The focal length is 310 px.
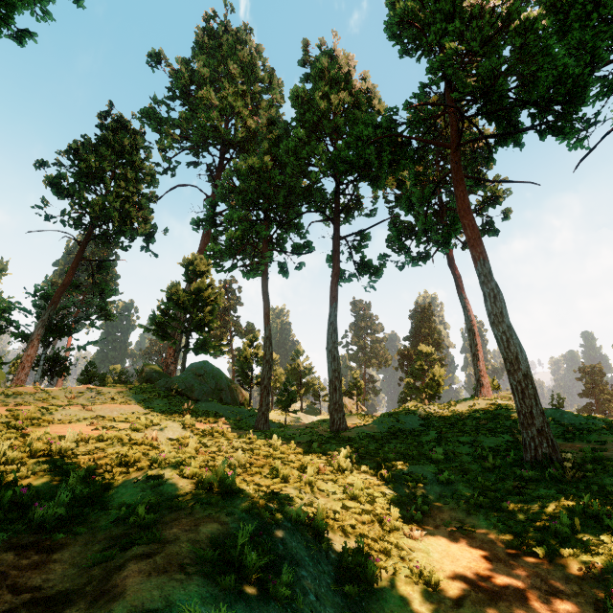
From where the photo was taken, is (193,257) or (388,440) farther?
(193,257)

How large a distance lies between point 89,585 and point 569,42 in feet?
82.7

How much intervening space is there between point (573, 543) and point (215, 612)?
23.4 ft

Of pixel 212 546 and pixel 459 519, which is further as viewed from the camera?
pixel 459 519

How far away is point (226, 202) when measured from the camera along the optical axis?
21250 mm

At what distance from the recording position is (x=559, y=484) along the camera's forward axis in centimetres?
841

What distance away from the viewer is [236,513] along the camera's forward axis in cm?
512

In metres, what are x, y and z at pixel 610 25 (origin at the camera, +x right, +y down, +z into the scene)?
(14.12, -13.05, 14.23)

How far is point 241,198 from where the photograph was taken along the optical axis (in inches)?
789

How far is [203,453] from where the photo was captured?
29.0ft

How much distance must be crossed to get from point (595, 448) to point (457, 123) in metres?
14.9

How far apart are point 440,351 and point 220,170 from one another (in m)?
46.6

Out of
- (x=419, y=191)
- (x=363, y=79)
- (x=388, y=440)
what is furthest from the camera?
(x=363, y=79)

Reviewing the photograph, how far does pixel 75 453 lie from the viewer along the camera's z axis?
291 inches

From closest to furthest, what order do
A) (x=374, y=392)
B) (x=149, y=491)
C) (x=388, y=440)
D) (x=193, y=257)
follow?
(x=149, y=491) < (x=388, y=440) < (x=193, y=257) < (x=374, y=392)

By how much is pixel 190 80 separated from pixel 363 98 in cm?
2923

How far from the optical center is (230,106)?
34688 mm

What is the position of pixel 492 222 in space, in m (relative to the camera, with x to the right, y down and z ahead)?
(16.47, -7.41, 27.09)

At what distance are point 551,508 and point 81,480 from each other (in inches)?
411

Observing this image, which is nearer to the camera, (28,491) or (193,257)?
(28,491)

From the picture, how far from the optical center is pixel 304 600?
4.05 metres

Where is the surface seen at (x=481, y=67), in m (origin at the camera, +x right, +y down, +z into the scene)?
(8.72, -11.91, 15.28)

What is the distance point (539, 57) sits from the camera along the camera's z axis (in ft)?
39.2
